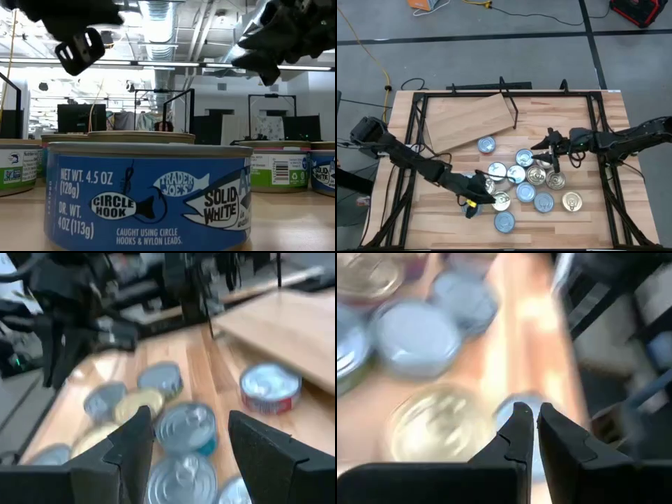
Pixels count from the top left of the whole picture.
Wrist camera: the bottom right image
Move the jaws to point at the gold lid at (438, 427): how far each way?

About 66 mm to the left and 46 mm down.

How far away along the pointing direction is the gold lid at (438, 427) from the gripper fingertips?

Around 63 mm to go.

